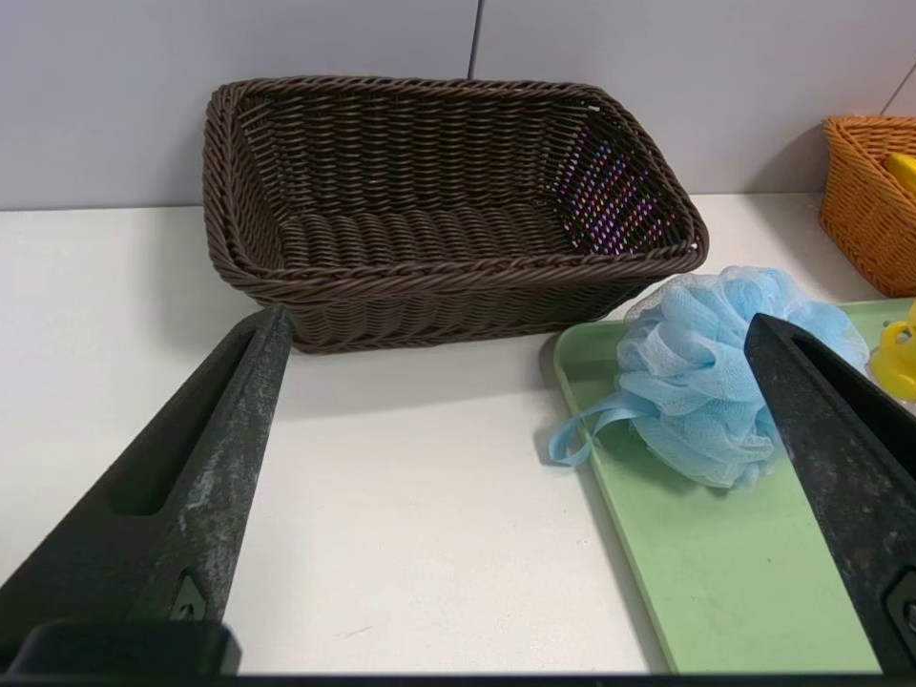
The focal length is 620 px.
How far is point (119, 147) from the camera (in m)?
0.431
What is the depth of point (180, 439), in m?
0.087
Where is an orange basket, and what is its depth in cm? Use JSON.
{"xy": [900, 244], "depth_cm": 49.3}
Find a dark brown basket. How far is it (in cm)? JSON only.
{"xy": [442, 211], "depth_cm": 49.7}
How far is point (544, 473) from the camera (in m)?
0.370
